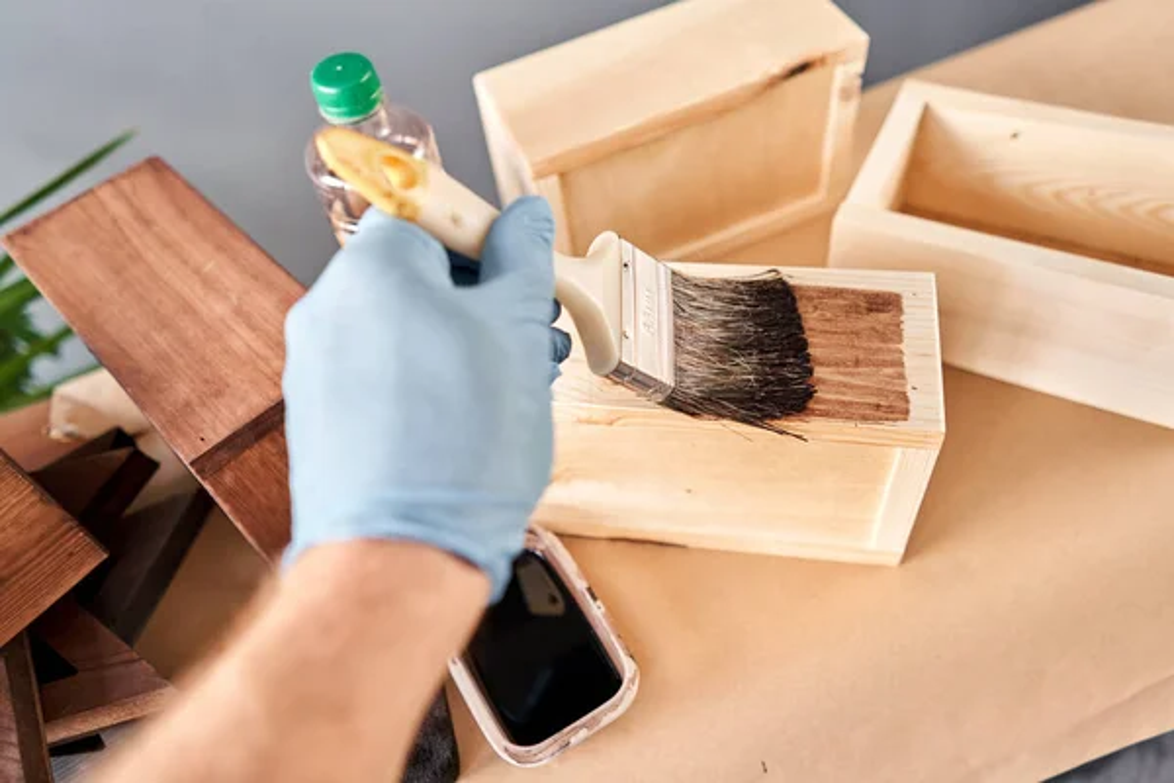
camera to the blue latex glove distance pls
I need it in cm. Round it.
The depth is 43 centimetres.

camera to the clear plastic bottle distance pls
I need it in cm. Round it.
The depth is 52 centimetres.

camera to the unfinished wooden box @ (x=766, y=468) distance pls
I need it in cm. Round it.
The depth is 56 centimetres.

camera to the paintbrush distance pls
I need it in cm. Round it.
The depth is 51 centimetres.

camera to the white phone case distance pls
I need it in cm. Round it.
The depth is 59 centimetres.

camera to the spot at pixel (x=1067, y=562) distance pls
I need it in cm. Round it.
The depth is 59 centimetres.

